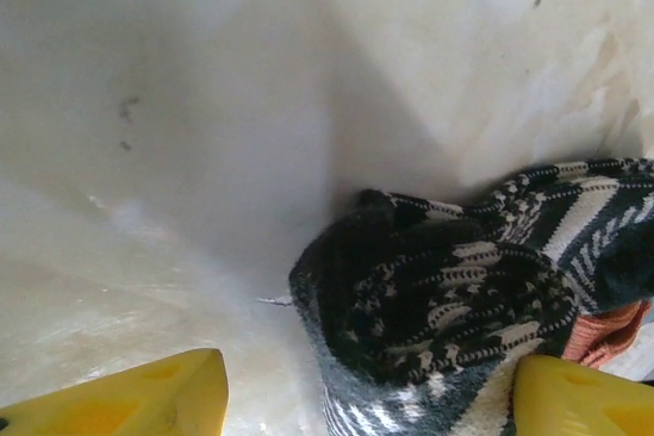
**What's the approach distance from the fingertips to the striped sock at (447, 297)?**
0.006 metres

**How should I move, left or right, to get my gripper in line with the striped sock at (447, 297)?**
right

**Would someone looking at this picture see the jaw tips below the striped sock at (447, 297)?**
yes

